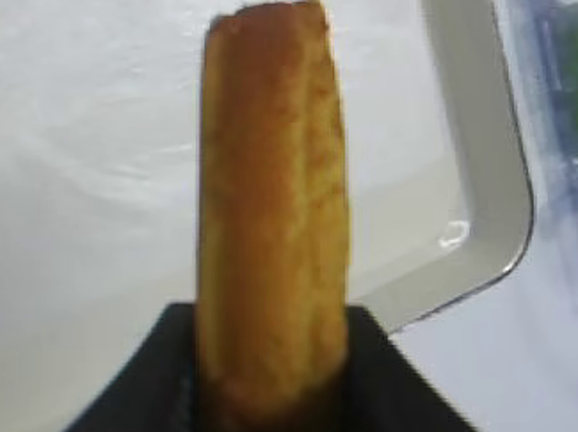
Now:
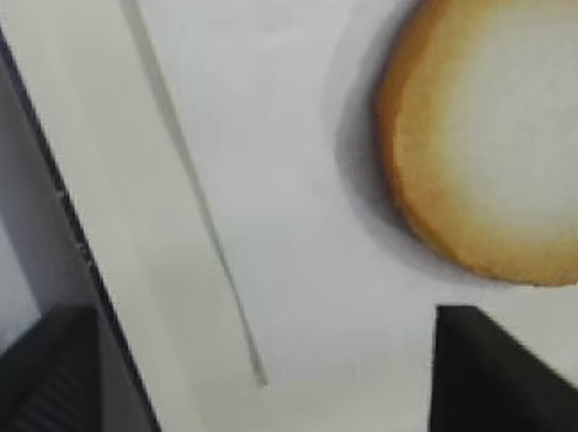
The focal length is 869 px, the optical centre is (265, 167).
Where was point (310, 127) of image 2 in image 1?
[23, 106]
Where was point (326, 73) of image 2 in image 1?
[37, 62]
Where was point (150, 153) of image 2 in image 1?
out of view
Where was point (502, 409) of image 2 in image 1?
on the gripper
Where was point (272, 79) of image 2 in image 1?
out of view
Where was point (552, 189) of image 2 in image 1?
hidden
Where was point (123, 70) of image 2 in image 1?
out of view
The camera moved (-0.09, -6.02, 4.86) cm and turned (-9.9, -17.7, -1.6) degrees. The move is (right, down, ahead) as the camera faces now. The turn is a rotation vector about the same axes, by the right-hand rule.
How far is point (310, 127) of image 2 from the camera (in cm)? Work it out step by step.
Match in image 1: (23, 106)
Lens distortion: small
With the camera's turn undone = (23, 106) rotated by (9.9, 17.7, 1.6) degrees = (299, -47)
Disparity in y = -47 − 127 = -174 px
Pixels from centre = -47 − 167 = -214 px
Depth = (focal length × move down − pixels from centre × move ahead) ÷ disparity = (869 × (-6.02) − (-214) × 4.86) ÷ (-174) = (-5231.38 − (-1040.04)) ÷ (-174) = -4191.34 ÷ (-174) = 24.1 cm
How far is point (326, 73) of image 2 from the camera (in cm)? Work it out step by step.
Match in image 1: (37, 62)
Lens distortion: small
With the camera's turn undone = (37, 62) rotated by (9.9, 17.7, 1.6) degrees = (313, -93)
Disparity in y = -93 − 73 = -166 px
Pixels from centre = -93 − 167 = -260 px
Depth = (focal length × move down − pixels from centre × move ahead) ÷ disparity = (869 × (-6.02) − (-260) × 4.86) ÷ (-166) = (-5231.38 − (-1263.6)) ÷ (-166) = -3967.78 ÷ (-166) = 23.9 cm
